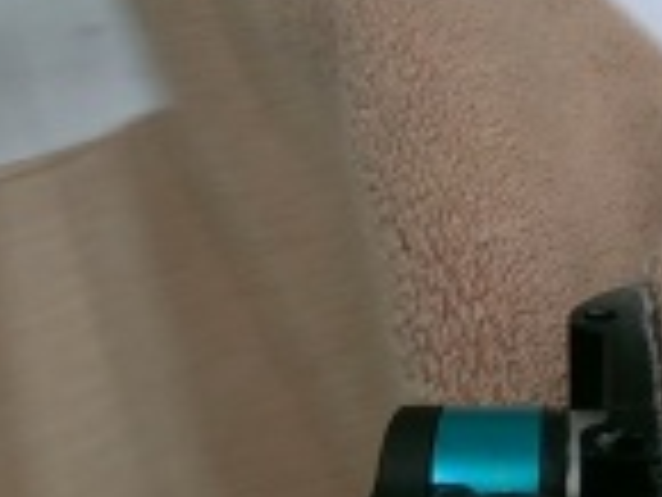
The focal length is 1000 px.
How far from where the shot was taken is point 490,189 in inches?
6.11

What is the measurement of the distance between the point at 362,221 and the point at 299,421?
0.139 metres

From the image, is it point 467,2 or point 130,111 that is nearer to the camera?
point 467,2

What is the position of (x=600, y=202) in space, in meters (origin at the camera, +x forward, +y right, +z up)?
(0.152, 0.042, 0.007)

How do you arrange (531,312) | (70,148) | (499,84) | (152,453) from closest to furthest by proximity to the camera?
(531,312), (499,84), (152,453), (70,148)

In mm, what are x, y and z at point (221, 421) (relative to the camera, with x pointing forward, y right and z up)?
(299, -30, -50)

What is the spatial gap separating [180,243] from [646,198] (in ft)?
0.758

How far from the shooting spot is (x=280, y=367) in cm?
30.5

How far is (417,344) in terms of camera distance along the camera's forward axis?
141 millimetres

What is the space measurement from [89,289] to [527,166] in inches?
9.07

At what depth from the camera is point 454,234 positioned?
15.0cm

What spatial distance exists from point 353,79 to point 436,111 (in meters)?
0.017

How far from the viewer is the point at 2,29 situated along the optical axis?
0.505 m

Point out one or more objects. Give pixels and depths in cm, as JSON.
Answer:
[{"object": "towel", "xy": [372, 79], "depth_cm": 17.5}]

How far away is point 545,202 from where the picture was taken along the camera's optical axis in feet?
0.501

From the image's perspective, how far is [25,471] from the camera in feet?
1.025

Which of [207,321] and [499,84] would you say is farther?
[207,321]

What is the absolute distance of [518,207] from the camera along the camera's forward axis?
0.152 metres
